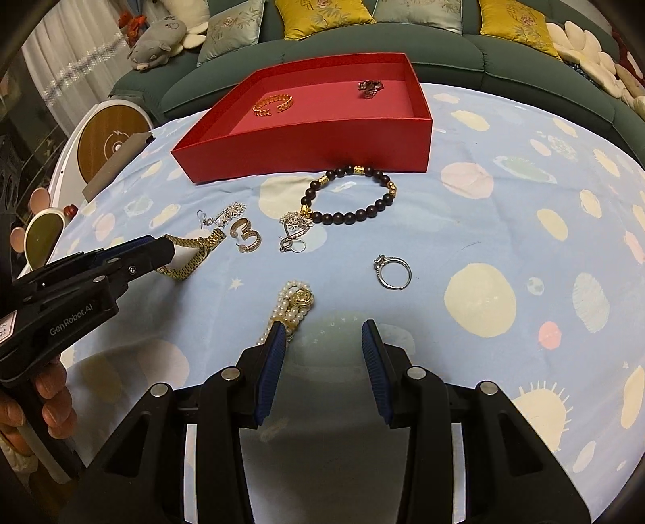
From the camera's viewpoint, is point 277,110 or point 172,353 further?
point 277,110

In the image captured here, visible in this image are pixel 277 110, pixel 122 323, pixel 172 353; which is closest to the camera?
pixel 172 353

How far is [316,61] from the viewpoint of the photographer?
291mm

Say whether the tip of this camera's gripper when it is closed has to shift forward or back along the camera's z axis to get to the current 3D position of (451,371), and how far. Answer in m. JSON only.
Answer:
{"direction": "back", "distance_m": 0.020}

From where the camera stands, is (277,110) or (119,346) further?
(277,110)

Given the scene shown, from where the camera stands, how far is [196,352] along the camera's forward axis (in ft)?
0.47

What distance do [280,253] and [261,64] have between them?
932 millimetres

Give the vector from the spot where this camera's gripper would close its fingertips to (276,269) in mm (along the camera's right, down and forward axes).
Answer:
(-32, -31, 35)

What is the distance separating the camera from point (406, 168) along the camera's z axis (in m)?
0.18

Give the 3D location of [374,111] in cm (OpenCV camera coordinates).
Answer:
(6.0, -17.6, 24.8)

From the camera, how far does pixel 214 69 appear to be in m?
0.77

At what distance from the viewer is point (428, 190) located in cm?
17.2

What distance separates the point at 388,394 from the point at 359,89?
32.7 centimetres

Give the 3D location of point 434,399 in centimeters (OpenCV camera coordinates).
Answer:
(3.4, 4.2, 6.2)

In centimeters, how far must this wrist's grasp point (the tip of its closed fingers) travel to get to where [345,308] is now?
1.9

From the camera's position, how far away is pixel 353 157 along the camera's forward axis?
0.602ft

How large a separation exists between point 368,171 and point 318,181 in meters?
0.04

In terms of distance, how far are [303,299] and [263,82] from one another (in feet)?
1.27

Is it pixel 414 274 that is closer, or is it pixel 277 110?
pixel 414 274

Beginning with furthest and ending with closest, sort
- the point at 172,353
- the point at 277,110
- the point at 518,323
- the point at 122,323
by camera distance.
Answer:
the point at 277,110 > the point at 122,323 > the point at 172,353 > the point at 518,323

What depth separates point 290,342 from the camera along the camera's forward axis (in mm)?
136

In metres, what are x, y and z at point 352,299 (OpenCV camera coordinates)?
(0.017, 0.022, 0.142)

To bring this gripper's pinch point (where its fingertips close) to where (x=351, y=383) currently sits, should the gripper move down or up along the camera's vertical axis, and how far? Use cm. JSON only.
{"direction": "down", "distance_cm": 2.7}

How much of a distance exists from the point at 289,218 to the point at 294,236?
0.02m

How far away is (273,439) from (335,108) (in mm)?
332

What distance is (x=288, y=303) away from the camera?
14.3 cm

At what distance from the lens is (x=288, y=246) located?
172 millimetres
